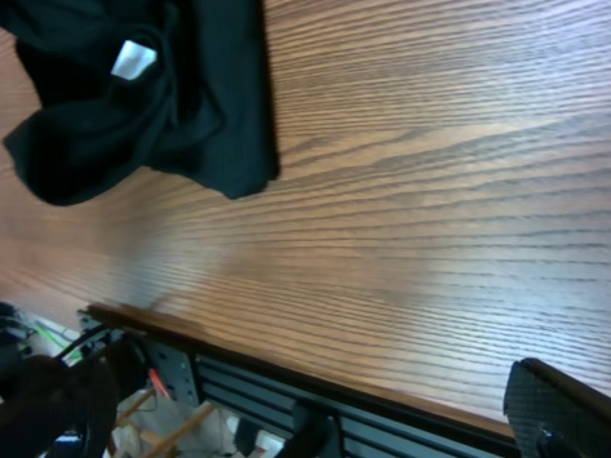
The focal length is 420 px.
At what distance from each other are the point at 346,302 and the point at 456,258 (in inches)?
3.77

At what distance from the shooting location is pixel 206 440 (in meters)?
2.121

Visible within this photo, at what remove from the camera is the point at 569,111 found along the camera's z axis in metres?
0.204

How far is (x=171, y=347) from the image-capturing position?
0.447 meters

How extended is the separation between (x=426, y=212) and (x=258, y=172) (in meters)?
0.130

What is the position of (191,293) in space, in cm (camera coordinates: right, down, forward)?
(-11.9, 6.8, 44.1)

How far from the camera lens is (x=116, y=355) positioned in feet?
1.506

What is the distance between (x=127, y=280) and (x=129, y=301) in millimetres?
30

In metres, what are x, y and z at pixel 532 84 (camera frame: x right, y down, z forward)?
(0.116, -0.074, 0.210)

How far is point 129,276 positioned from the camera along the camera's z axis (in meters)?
0.507

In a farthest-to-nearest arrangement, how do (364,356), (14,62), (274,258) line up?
(14,62) > (274,258) > (364,356)

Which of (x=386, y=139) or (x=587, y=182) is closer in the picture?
(x=587, y=182)

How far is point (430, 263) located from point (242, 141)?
0.164 m

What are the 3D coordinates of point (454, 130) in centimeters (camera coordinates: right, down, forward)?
(8.6, -5.7, 24.0)

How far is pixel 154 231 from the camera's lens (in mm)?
449

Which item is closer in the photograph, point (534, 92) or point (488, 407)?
point (534, 92)

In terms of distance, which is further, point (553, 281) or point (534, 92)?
point (553, 281)

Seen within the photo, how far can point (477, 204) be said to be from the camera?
9.61 inches

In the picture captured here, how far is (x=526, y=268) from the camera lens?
239 mm

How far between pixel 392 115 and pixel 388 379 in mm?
197

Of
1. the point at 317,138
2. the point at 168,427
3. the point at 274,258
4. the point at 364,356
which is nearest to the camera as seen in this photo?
the point at 317,138

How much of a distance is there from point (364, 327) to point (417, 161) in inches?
5.29

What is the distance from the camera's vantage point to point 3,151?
62.0cm
